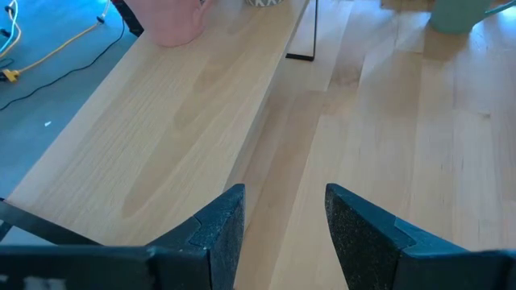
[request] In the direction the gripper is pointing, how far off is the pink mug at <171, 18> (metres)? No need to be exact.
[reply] About 0.22 metres.
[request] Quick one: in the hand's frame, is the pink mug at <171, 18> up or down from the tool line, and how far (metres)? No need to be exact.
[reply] It's 0.09 metres up.
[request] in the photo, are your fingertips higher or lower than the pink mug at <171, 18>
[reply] In the photo, the fingertips appear lower than the pink mug at <171, 18>.
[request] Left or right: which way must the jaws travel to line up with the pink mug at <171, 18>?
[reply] Left, as far as I can tell.
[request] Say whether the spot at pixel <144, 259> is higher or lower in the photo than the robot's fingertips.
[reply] The spot at pixel <144, 259> is lower in the photo.
